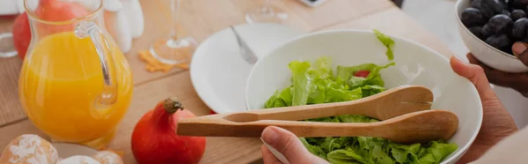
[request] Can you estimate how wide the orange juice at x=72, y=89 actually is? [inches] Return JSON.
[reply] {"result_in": 5.6}
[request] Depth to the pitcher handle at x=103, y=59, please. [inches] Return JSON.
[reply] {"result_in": 36.4}
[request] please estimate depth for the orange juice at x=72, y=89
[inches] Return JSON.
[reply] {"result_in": 37.3}
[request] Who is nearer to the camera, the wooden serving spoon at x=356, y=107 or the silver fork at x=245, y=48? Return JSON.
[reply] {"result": "wooden serving spoon"}
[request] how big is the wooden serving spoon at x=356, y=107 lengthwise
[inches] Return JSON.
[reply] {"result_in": 12.5}
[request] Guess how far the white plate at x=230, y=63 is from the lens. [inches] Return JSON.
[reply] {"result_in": 47.2}
